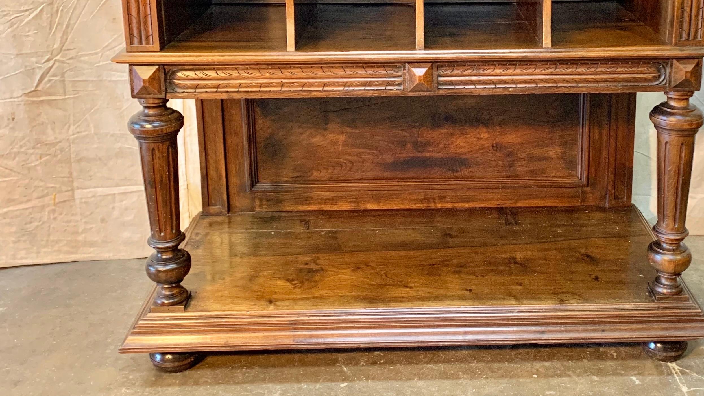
Query: Would you say the raised wood panel lies more than 100 cm from where the camera is? Format: JSON
Result: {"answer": true}
Query: distance camera the carved rope molding seen at [395, 77]
[cm] Format: JSON
Result: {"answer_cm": 169}
Query: distance from camera to the lower shelf seen at [417, 281] (cm)? Format: JSON
Result: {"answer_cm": 187}
Query: How far do you reckon the carved rope molding seen at [395, 77] is from the 19th century walnut book stand seen at [413, 5] (cm)? Format: JSON
Result: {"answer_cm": 35}
Query: Between the spot at pixel [550, 59] and the 19th century walnut book stand, which is nearer the lens? Format: JSON
Result: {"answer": "spot at pixel [550, 59]"}
